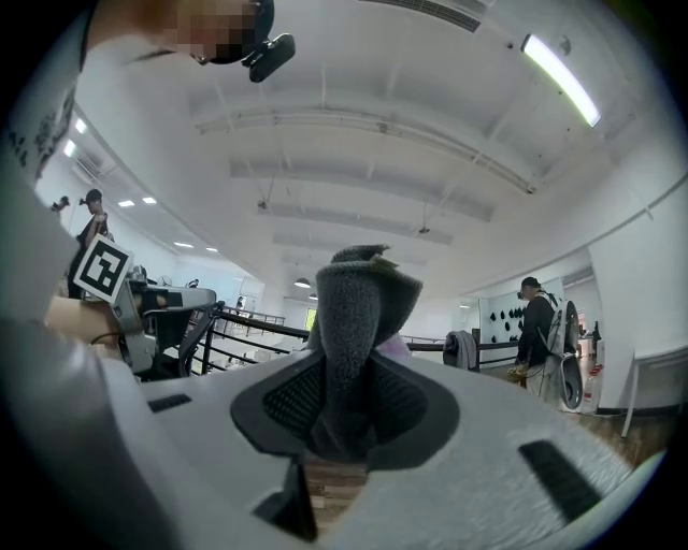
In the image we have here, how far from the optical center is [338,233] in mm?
4773

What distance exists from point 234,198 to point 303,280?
3.013 meters

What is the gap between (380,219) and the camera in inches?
155.94

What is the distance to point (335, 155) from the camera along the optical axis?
2351 millimetres

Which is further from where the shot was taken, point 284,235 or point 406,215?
point 284,235

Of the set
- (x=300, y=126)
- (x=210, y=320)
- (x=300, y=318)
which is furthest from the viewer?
(x=300, y=318)

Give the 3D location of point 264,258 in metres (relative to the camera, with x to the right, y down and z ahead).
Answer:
(-3.064, -0.427, 5.715)

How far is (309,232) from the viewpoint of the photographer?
16.131 feet

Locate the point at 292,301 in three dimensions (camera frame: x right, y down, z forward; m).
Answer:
(-2.821, 1.681, 8.236)

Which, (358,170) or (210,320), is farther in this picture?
(358,170)

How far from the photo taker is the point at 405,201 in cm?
317.6

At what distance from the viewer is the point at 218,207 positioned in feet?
10.676

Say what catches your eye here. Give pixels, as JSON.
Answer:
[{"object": "grey cloth", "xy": [354, 322]}]

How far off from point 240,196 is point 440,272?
6018mm

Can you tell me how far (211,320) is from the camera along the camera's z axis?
1118 mm

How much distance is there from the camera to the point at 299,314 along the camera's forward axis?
805.0 cm

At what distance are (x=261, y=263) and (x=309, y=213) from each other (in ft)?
9.866

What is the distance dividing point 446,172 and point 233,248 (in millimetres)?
5576
